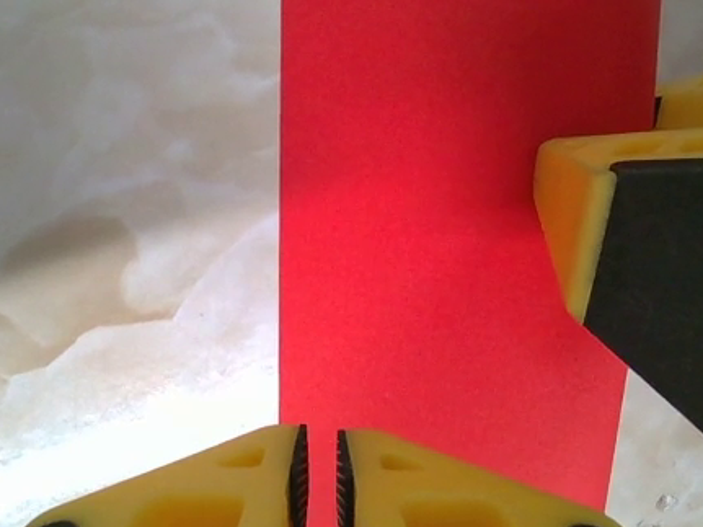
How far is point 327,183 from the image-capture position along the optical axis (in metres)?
0.14

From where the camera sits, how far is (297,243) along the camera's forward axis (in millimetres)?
145

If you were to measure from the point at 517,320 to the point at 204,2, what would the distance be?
11.0 cm

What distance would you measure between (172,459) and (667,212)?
113 mm

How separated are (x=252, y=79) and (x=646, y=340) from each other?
0.09 meters

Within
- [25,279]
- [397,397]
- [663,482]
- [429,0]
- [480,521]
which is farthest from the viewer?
[663,482]

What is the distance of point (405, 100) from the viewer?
14.7 centimetres

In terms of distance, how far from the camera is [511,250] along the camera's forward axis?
166 mm

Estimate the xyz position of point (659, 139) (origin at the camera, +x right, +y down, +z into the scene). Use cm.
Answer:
(6.1, -2.5, 12.8)

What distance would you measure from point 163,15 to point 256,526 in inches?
3.82

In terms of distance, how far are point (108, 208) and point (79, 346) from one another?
2.9cm

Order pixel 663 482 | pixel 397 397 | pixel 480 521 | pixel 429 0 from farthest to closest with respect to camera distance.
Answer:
pixel 663 482, pixel 397 397, pixel 429 0, pixel 480 521

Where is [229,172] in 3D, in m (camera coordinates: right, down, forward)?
(-0.026, -0.019, 0.134)

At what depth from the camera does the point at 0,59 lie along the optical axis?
110 millimetres

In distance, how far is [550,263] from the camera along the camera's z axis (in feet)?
0.56

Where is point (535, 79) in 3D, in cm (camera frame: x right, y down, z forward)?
(4.5, -4.5, 15.6)

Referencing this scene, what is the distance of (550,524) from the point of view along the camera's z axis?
67 millimetres

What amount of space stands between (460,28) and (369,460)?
0.11 metres

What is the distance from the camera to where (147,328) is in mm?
135

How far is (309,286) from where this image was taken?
149 mm

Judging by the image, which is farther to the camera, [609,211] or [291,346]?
[291,346]

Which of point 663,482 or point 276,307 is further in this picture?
point 663,482

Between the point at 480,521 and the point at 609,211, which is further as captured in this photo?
the point at 609,211
